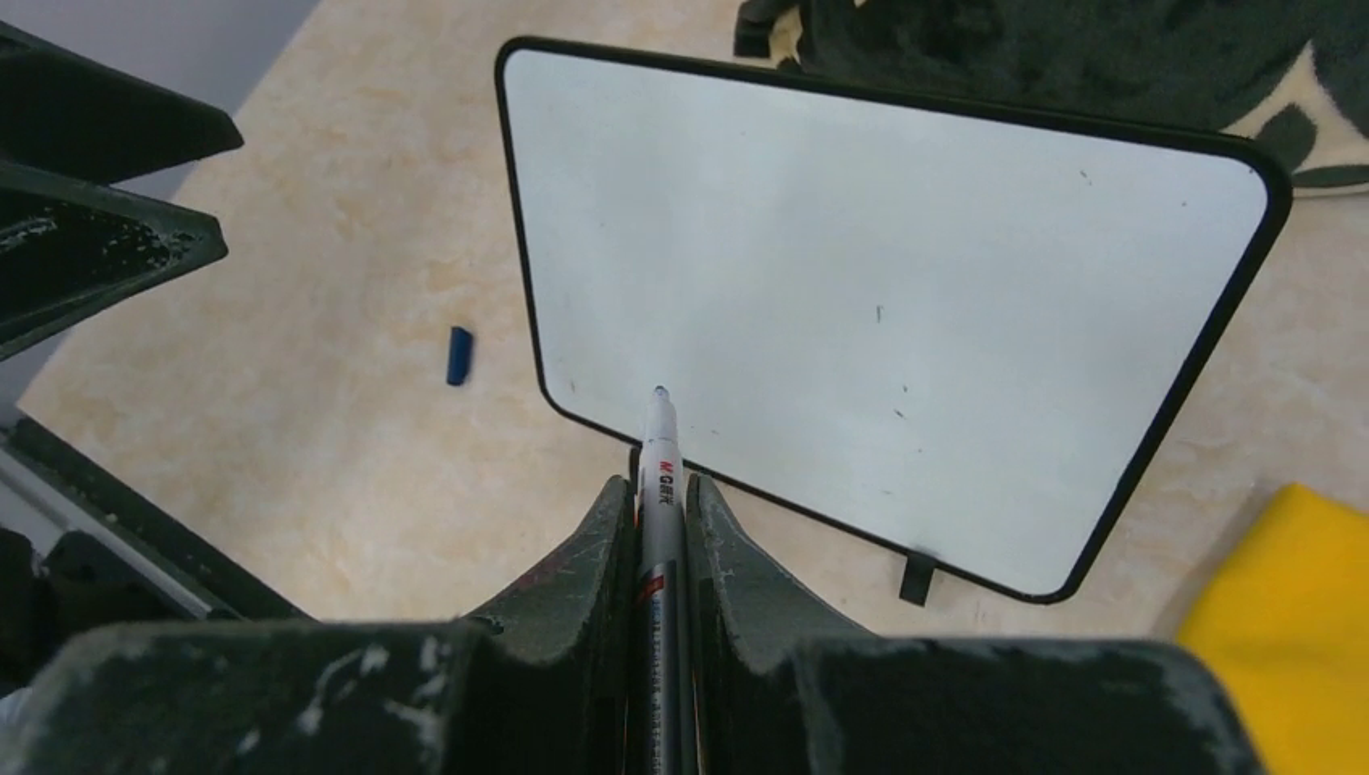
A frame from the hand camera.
Prompt: What's your best estimate of how long the whiteboard is? No need to be exact.
Response: Probably 12 inches.

